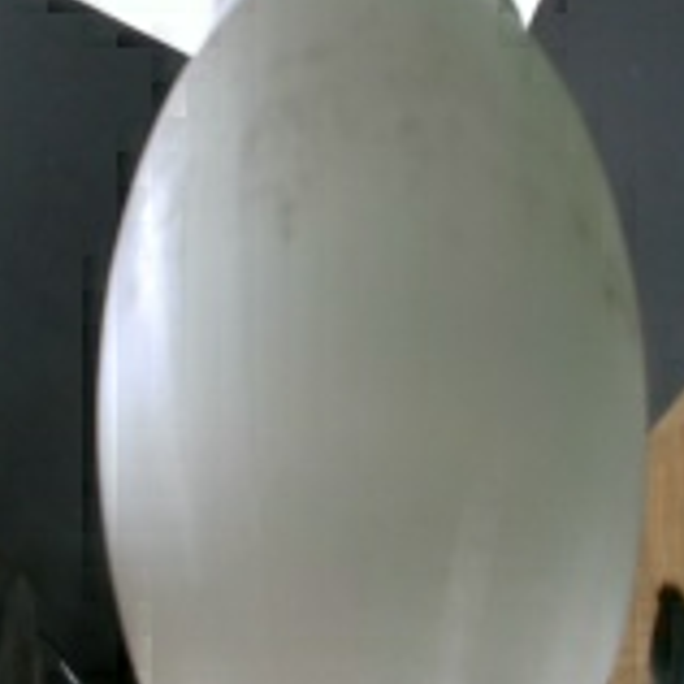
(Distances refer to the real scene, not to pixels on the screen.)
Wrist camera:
### Measure the straight-line distance from the point at column 305, row 2 to the point at column 426, row 318. Answer in a sentence.
It's about 2.2 cm.

### distance from camera to the point at column 426, row 318? Tell me briefly.
Around 5.4 cm.

### how far away is the point at column 240, row 590 from the camera in this shot
Answer in a sentence.
I'd estimate 5.6 cm.

### Quick one: the point at column 590, row 127 or the point at column 305, row 2, which is farther out from the camera? Tell me briefly.
Farther: the point at column 590, row 127

### Say the depth of the point at column 326, row 127. Answer in a sentence.
The depth is 5.6 cm.

### Let me know the depth of the point at column 123, row 192. Answer in a sentence.
It's roughly 26.2 cm from the lens.

### how far away is the point at column 97, row 612 from the camera in this shot
Tell me briefly.
Close to 44.6 cm.

